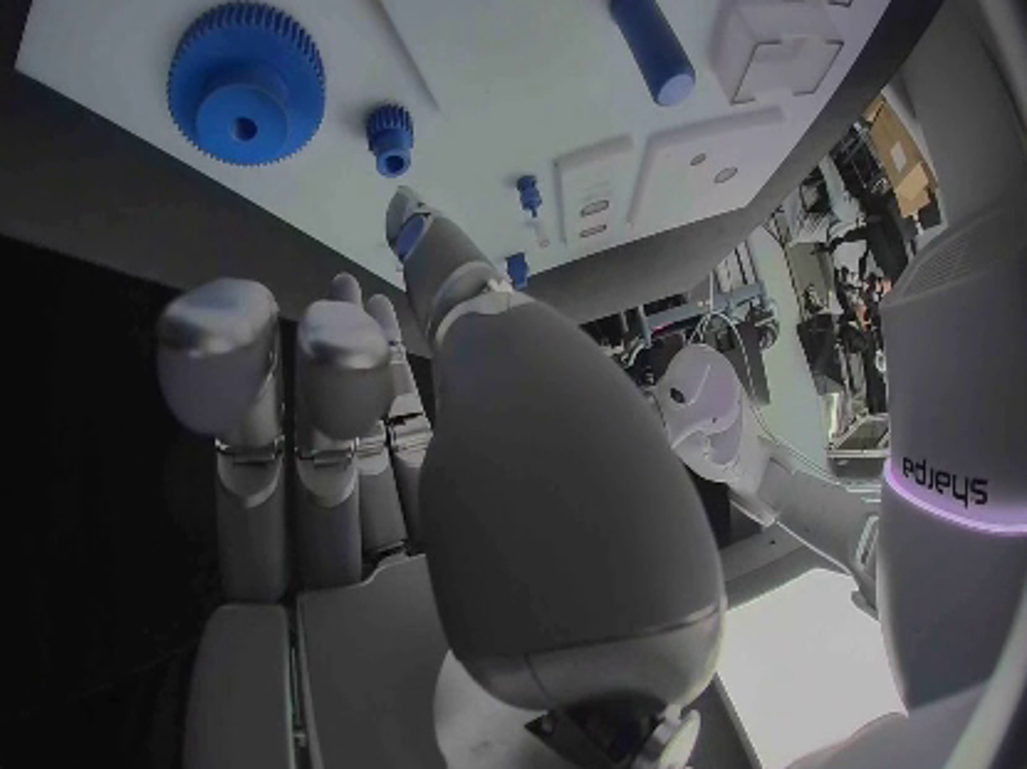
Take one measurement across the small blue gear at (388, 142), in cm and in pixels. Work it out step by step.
Physical size ≈ 2.6 cm
Edge pixels: (388, 105), (388, 176)
Apparent size = 176 − 105 = 71 px
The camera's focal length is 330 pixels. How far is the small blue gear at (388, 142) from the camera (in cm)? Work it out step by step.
Distance = focal length × physical size ÷ apparent size = 330 × 2.6 ÷ 71 = 12.1 cm
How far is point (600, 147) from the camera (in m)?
0.180
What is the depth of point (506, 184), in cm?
20.6
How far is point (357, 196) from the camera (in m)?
0.180
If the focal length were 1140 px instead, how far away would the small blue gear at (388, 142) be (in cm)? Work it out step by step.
Distance = focal length × physical size ÷ apparent size = 1140 × 2.6 ÷ 71 = 41.7 cm
